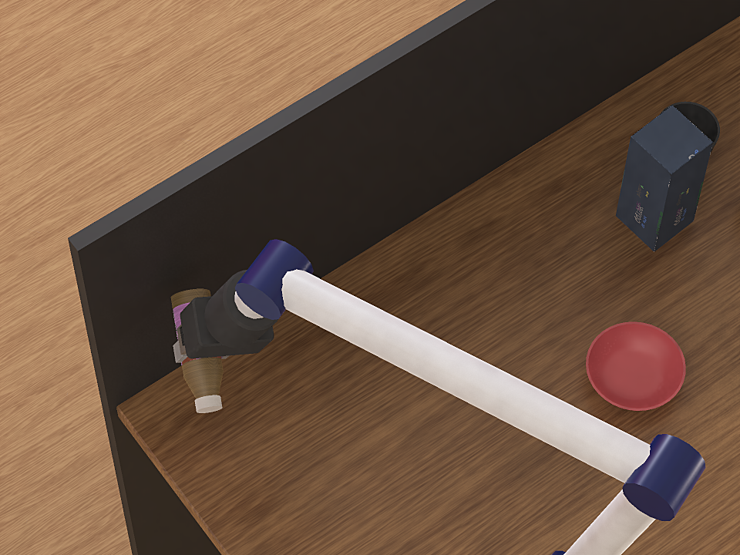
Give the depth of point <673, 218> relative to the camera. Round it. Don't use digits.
Three hundred centimetres.
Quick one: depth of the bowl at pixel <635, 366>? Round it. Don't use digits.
Two hundred ninety-six centimetres.
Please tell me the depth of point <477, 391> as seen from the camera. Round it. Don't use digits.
Two hundred thirty-eight centimetres.
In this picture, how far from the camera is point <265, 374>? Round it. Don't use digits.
Two hundred ninety-five centimetres.
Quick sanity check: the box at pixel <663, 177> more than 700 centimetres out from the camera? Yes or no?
No.
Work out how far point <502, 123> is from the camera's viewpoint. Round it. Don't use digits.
Three hundred one centimetres.
